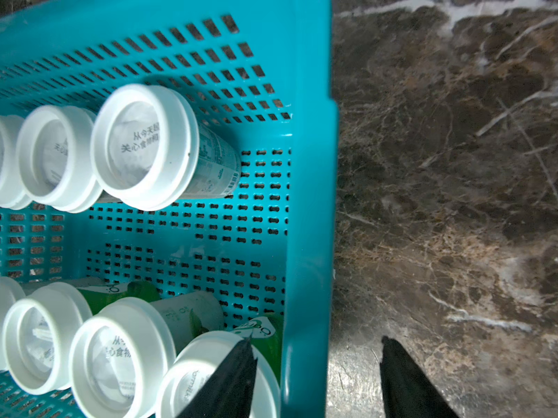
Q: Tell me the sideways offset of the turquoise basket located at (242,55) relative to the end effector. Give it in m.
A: left: 0.039 m
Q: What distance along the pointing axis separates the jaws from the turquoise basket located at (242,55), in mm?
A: approx. 82 mm
